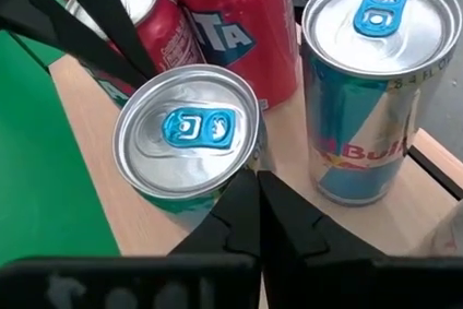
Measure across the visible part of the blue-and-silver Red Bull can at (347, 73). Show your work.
Actual size ≈ 5.1 cm
Opposite edges: (301, 52), (424, 109)
Apparent size = √((424 - 301)² + (109 - 52)²) = 136 px
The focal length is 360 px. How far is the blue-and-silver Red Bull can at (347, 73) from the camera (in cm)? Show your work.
Distance from the camera = focal length · actual size / apparent size = 360 · 5.1 / 136 = 13.5 cm
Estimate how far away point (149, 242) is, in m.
0.244
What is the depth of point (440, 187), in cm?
21.8
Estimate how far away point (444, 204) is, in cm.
21.2
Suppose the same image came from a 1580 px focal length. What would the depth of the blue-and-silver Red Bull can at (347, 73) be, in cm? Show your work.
Distance from the camera = focal length · actual size / apparent size = 1580 · 5.1 / 136 = 59.2 cm
